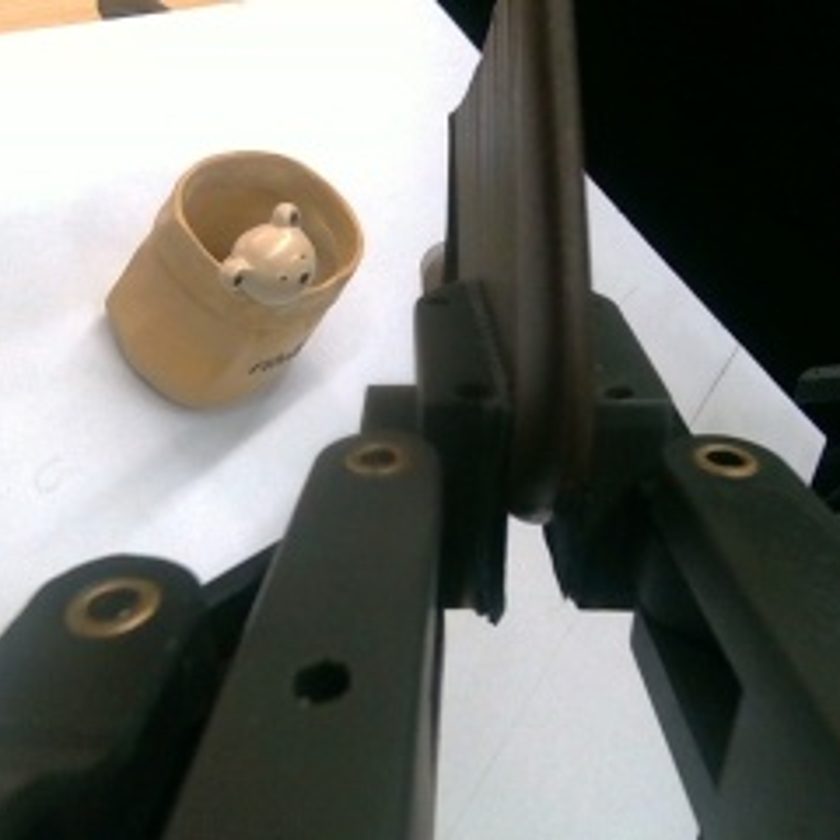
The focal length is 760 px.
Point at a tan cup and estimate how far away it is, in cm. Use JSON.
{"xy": [208, 341], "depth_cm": 28.2}
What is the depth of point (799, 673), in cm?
5.5
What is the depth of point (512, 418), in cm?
8.6
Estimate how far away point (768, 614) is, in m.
0.060
